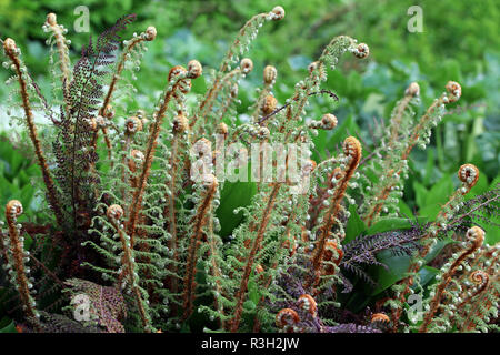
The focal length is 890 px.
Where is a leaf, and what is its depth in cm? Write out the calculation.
Location: (398, 266)
Edges: (373, 279), (451, 239)
Size in pixels = sqrt((451 - 373)**2 + (279 - 239)**2) = 88 px
Real size ~ 13.5 cm
Distance from the camera = focal length * real size / size in pixels = 890 * 13.5 / 88 = 136.5 cm
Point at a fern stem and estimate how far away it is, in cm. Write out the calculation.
Location: (151, 148)
Edges: (131, 245), (178, 66)
Size in pixels = sqrt((178 - 131)**2 + (245 - 66)**2) = 185 px
Real size ~ 26.0 cm
Distance from the camera = focal length * real size / size in pixels = 890 * 26.0 / 185 = 125.1 cm
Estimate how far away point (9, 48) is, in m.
1.24
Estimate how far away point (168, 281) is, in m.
1.38
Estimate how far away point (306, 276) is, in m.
1.32
